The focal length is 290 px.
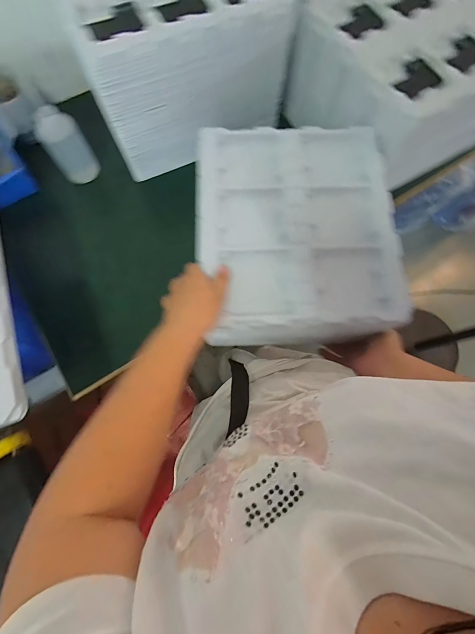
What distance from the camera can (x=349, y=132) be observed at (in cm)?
44.2

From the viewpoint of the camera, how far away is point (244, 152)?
439 mm

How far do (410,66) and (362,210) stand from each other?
0.243 metres

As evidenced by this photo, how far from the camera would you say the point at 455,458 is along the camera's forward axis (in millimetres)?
158

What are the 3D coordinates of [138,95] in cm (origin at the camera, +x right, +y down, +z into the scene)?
(-15.5, -34.8, 45.3)

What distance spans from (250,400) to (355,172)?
0.360 meters

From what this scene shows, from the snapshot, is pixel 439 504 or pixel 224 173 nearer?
pixel 439 504

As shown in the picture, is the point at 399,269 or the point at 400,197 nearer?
the point at 399,269

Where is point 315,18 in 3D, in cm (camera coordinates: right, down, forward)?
(11.9, -45.6, 43.9)

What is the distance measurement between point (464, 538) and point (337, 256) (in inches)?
12.89

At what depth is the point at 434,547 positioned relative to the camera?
0.422 feet

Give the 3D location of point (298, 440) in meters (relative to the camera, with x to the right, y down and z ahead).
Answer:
(0.044, 0.089, 0.208)

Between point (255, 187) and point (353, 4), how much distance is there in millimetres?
353

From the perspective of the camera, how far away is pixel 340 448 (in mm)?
195

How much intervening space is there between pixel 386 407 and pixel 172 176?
621 mm

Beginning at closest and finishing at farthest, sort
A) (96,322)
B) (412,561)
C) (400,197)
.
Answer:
(412,561) → (96,322) → (400,197)

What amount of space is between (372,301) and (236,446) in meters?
0.275

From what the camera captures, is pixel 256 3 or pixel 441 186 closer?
pixel 256 3

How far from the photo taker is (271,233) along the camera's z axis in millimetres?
410

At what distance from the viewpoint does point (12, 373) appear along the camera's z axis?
1.093 ft

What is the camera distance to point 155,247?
63.6 centimetres

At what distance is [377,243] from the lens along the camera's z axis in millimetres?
402

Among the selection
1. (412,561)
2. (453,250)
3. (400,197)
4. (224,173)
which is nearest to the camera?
(412,561)
